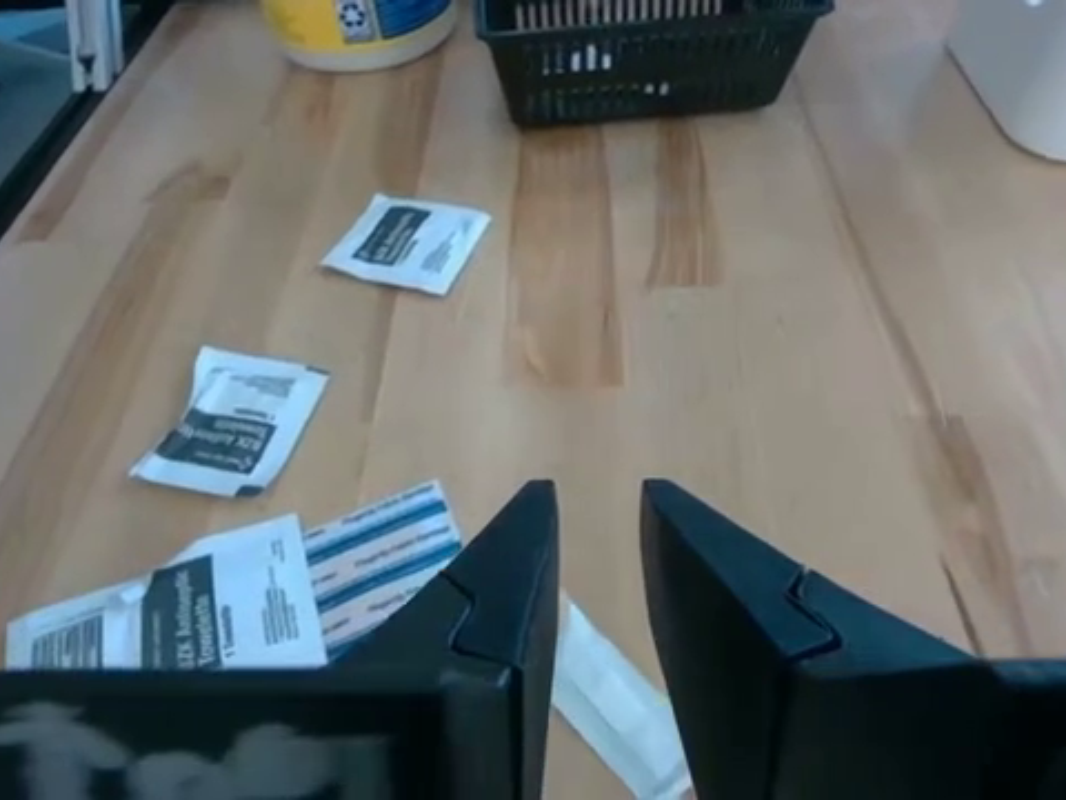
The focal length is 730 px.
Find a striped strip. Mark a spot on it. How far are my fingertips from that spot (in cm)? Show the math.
Where the fingertips would meet: pixel (616, 518), depth ≈ 10.9 cm
Striped strip: pixel (378, 545), depth ≈ 21.7 cm
Forward = object depth - fingertip depth = 21.7 - 10.9 = 10.8 cm
Right of the fingertips ≈ -6.1 cm
Down from the fingertips ≈ 2.7 cm
Distance = sqrt(forward^2 + right^2 + down^2) = sqrt(10.8^2 + (-6.1)^2 + 2.7^2) = 12.7 cm
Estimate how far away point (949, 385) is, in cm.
24.4
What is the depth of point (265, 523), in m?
0.224
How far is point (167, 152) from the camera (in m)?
0.356
